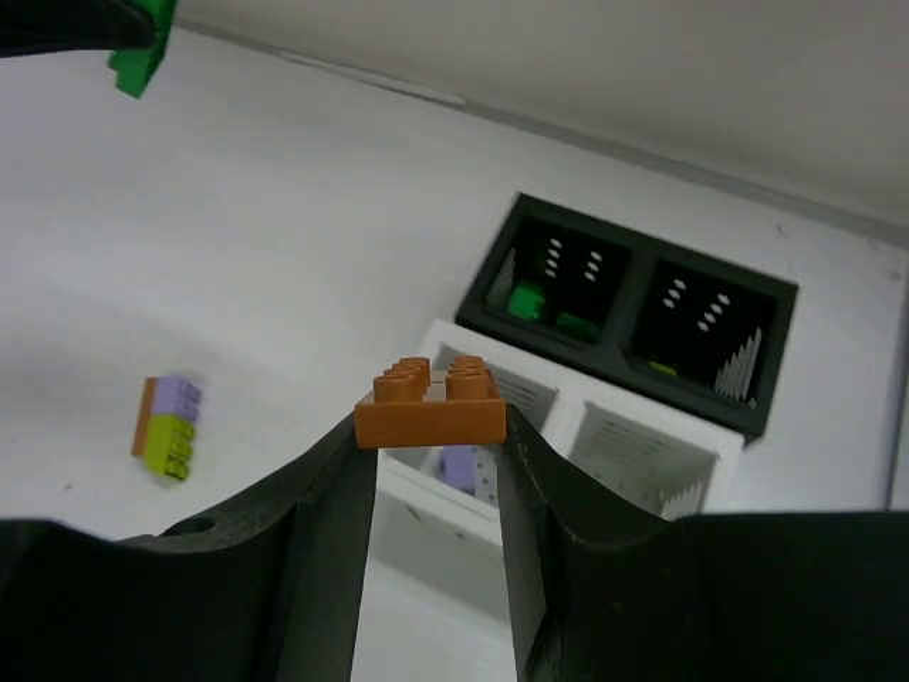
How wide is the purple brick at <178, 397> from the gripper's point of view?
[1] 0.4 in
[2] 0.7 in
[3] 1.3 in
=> 3
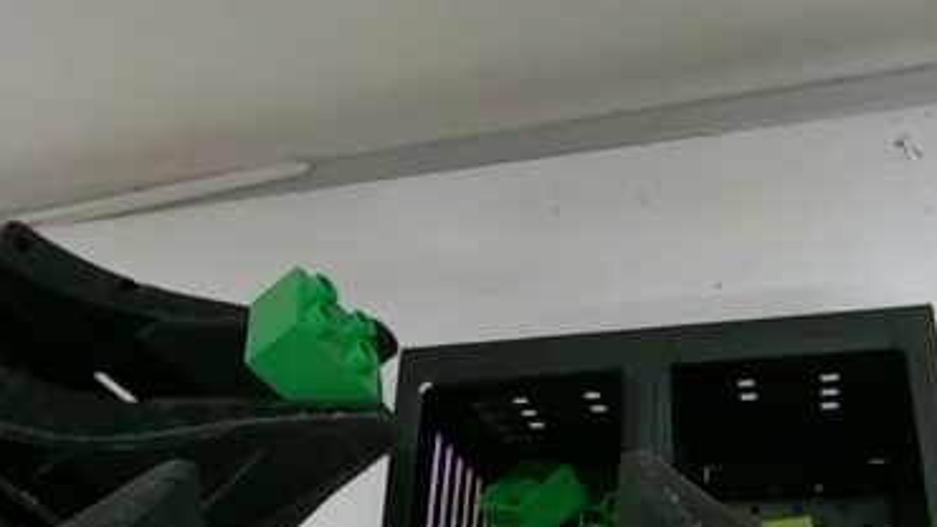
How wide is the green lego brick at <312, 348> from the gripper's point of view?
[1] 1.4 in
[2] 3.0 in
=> 1
